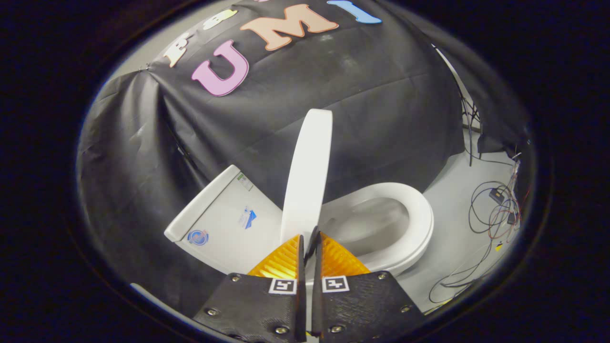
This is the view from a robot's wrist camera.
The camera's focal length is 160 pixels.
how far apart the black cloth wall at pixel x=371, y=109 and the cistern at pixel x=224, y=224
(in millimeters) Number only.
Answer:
688
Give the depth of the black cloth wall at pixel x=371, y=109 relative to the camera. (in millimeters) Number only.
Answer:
548
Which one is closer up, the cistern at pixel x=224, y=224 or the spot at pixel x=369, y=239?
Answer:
cistern at pixel x=224, y=224
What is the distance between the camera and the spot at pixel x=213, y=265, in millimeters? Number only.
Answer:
278
